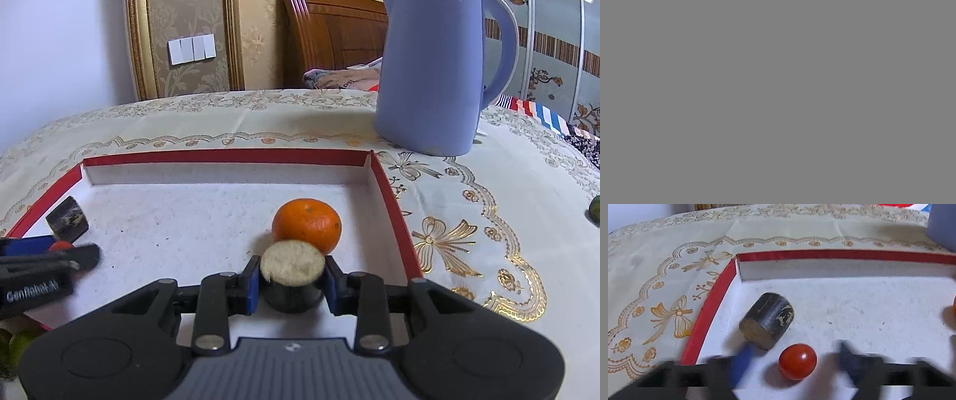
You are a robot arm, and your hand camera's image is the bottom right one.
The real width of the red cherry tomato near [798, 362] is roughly 1.1 inches.
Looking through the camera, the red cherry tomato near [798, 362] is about 5.4 inches away.
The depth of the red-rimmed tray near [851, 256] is 9.7 inches.
